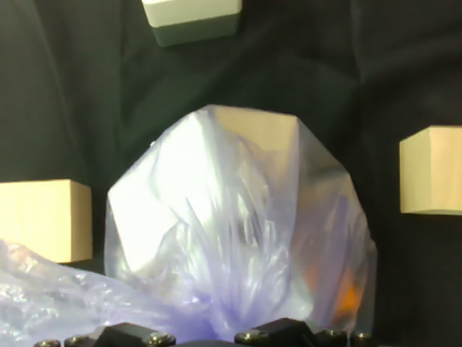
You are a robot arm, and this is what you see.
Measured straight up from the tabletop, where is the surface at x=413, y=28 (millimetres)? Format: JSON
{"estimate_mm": 0}
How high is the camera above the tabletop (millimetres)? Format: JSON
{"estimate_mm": 405}
